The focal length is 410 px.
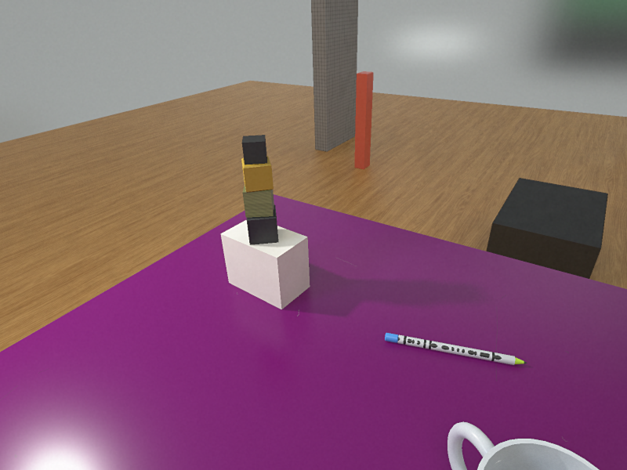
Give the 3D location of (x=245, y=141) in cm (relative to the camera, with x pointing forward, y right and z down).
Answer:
(43.0, -7.1, -9.8)

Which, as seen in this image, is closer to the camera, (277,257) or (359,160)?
(277,257)

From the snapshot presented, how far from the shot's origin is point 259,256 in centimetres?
47.3

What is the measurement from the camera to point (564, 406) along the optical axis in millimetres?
366

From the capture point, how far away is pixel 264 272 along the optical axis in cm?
48.0

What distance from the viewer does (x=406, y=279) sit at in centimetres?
53.5

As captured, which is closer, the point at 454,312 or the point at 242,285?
the point at 454,312

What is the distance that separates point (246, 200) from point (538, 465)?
1.131 ft

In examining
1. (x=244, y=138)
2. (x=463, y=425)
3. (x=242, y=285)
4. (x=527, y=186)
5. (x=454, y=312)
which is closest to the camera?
(x=463, y=425)

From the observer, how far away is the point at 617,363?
406 mm

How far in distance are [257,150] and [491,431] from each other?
1.122 ft

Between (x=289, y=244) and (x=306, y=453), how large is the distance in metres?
0.221

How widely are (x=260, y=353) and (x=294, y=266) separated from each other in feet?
0.355

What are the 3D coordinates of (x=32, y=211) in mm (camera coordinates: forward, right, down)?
(2445, -1677, -138)

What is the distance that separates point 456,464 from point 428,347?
0.143 meters

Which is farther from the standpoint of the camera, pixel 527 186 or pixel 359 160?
pixel 359 160

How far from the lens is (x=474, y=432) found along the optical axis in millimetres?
264

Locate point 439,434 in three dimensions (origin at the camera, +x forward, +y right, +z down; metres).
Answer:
(0.346, 0.106, 0.169)

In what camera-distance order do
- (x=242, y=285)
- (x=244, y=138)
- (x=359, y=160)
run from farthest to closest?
(x=359, y=160)
(x=242, y=285)
(x=244, y=138)

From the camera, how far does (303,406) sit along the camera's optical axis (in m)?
0.374

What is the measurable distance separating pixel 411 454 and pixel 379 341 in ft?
0.417

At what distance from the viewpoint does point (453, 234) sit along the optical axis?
6.792ft

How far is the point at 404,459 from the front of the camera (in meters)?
0.329
